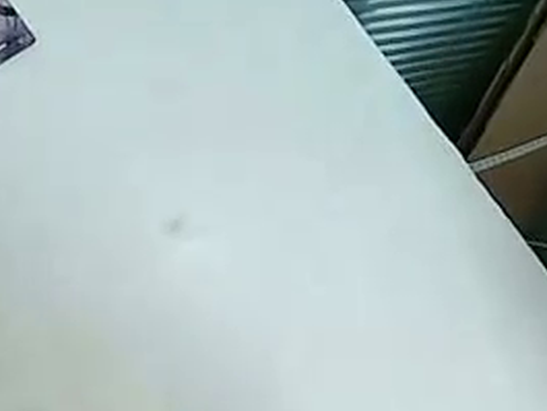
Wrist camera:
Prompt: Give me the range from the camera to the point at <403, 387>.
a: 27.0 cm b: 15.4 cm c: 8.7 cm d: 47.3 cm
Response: d: 47.3 cm

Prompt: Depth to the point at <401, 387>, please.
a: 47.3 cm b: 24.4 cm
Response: a: 47.3 cm

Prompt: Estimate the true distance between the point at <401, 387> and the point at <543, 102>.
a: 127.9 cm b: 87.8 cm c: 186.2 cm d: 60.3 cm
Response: b: 87.8 cm

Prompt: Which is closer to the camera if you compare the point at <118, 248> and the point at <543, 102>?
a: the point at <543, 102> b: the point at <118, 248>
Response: b: the point at <118, 248>

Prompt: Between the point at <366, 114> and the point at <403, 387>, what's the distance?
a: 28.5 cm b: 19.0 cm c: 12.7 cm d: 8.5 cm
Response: b: 19.0 cm

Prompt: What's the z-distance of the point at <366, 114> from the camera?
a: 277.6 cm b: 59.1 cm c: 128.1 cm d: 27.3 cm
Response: b: 59.1 cm

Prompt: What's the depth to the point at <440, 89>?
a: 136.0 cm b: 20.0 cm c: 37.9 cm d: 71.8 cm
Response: a: 136.0 cm

